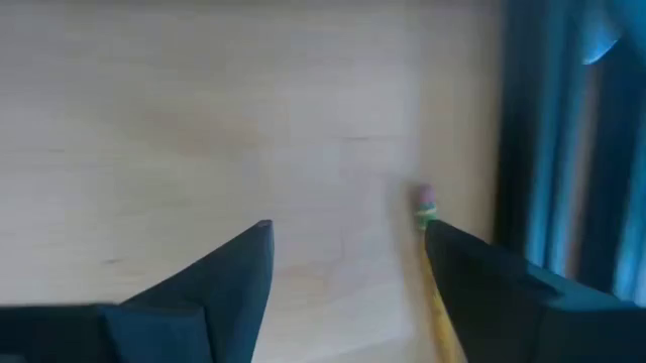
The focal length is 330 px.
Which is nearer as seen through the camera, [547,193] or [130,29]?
[130,29]

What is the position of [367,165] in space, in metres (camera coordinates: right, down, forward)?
(0.017, -0.006, 0.124)

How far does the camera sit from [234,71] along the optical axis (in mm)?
105

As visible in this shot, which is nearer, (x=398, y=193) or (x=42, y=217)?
(x=42, y=217)

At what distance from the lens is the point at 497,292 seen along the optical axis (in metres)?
0.070

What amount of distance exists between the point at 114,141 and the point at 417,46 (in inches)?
4.21

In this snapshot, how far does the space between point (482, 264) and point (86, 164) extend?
11.5 cm

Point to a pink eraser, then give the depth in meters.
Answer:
(426,195), 0.132 meters

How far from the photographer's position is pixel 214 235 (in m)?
0.114

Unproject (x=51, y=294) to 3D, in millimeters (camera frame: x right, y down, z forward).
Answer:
(-87, 37, 105)

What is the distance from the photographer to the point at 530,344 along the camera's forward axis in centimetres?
6.1

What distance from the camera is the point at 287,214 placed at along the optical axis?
0.393 feet

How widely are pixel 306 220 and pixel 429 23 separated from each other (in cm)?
8.5

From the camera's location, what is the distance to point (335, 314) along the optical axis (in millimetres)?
135

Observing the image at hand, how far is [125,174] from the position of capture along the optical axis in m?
0.103

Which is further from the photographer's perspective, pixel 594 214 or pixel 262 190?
pixel 594 214

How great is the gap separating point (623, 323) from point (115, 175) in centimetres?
12.3

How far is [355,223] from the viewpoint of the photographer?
12.8 cm
